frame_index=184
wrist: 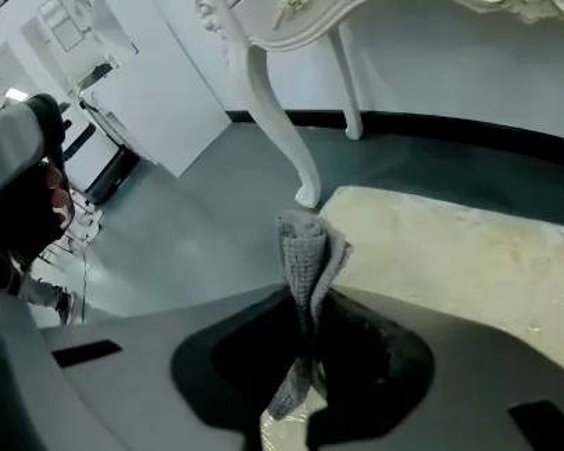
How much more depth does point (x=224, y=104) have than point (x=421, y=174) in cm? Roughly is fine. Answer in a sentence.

Point (x=224, y=104) is more remote from the camera than point (x=421, y=174) by 73 centimetres.

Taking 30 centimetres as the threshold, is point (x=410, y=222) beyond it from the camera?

no

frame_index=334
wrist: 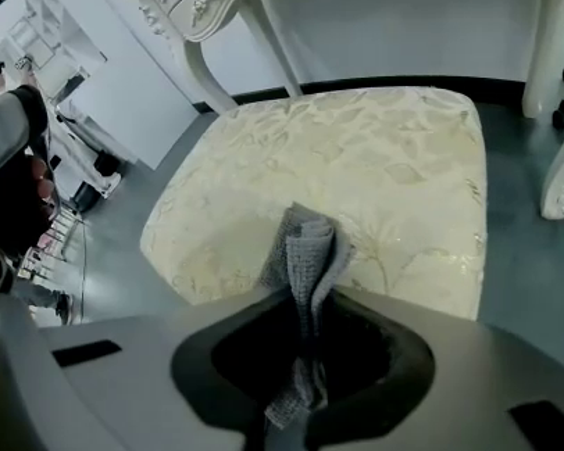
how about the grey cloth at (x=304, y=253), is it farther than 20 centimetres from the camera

no

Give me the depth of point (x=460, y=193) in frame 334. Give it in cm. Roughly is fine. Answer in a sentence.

The camera is separated from point (x=460, y=193) in frame 334 by 10 centimetres.

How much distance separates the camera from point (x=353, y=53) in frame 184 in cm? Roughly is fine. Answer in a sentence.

The range from the camera to point (x=353, y=53) in frame 184 is 53 centimetres.

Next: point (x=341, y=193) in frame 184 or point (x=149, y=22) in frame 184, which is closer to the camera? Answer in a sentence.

Of point (x=341, y=193) in frame 184 and point (x=149, y=22) in frame 184, nearest the camera position is point (x=341, y=193) in frame 184.

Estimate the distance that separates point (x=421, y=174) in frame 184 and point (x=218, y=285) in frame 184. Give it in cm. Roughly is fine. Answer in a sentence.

As the crow flies, point (x=421, y=174) in frame 184 to point (x=218, y=285) in frame 184 is 86 centimetres.

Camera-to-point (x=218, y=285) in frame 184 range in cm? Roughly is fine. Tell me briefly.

Point (x=218, y=285) in frame 184 is at a depth of 84 centimetres.

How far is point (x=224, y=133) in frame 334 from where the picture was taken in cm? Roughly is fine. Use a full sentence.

The distance from the camera to point (x=224, y=133) in frame 334 comes out to 25 centimetres.

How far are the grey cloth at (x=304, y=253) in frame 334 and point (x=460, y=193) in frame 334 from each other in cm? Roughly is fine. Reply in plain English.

Straight-line distance, the grey cloth at (x=304, y=253) in frame 334 to point (x=460, y=193) in frame 334: 10 centimetres.

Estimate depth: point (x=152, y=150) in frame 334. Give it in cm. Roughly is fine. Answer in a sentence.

From the look of it, point (x=152, y=150) in frame 334 is 137 centimetres from the camera.

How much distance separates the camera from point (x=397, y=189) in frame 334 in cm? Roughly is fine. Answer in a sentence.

The camera is separated from point (x=397, y=189) in frame 334 by 11 centimetres.

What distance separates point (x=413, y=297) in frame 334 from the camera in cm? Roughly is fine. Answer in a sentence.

The distance from the camera to point (x=413, y=297) in frame 334 is 10 centimetres.

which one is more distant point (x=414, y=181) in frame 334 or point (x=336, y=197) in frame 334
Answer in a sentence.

Between point (x=336, y=197) in frame 334 and point (x=414, y=181) in frame 334, the one that lies farther from the camera is point (x=336, y=197) in frame 334.

